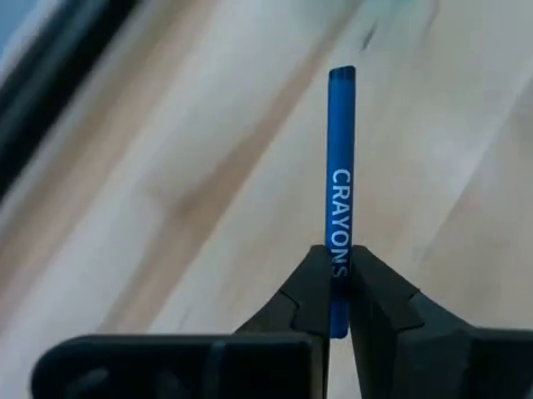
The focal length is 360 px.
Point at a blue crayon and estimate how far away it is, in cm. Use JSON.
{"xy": [341, 83], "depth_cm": 8.9}
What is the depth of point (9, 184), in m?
0.166
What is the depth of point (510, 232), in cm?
16.4
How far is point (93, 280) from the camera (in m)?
0.169
